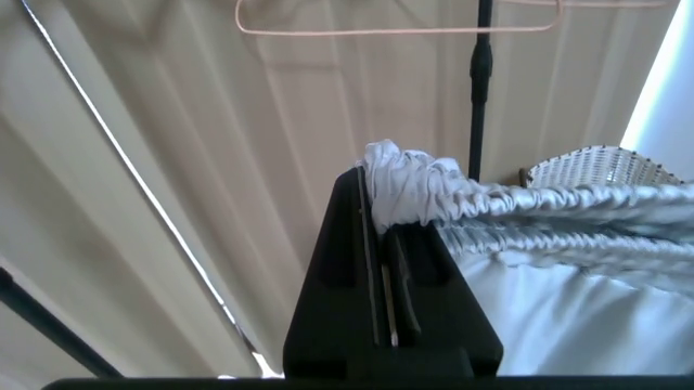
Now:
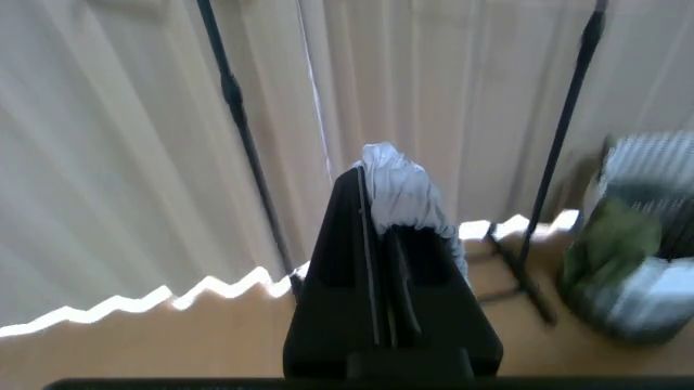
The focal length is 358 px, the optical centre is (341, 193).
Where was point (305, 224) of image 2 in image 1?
[196, 337]
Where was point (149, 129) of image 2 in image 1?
out of view
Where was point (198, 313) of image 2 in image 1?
out of view
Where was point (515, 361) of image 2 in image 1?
out of view
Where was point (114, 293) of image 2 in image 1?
out of view
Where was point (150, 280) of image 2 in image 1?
out of view
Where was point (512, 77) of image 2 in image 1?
[404, 117]
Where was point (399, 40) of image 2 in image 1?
[250, 100]
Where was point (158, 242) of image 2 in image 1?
out of view
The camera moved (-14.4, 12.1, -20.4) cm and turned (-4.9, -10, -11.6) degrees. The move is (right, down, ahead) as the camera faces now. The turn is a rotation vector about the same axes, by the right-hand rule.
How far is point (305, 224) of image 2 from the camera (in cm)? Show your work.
In image 1: (196, 337)
Lens distortion: small
Corrected for the turn = (196, 337) rotated by (4.9, 10, 11.6) degrees = (247, 273)
Disparity in x = 247 - 305 = -58 px
Pixels from centre = 247 - 341 = -94 px
Depth = (focal length × move right - pixels from centre × move ahead) / disparity = (358 × (-14.4) - (-94) × (-20.4)) / (-58) = (-5155.2 - 1917.6) / (-58) = -7072.8 / (-58) = 121.9 cm
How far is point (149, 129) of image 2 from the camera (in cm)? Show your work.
In image 1: out of view, so can't triangulate
Estimated depth ≈ 86.7 cm
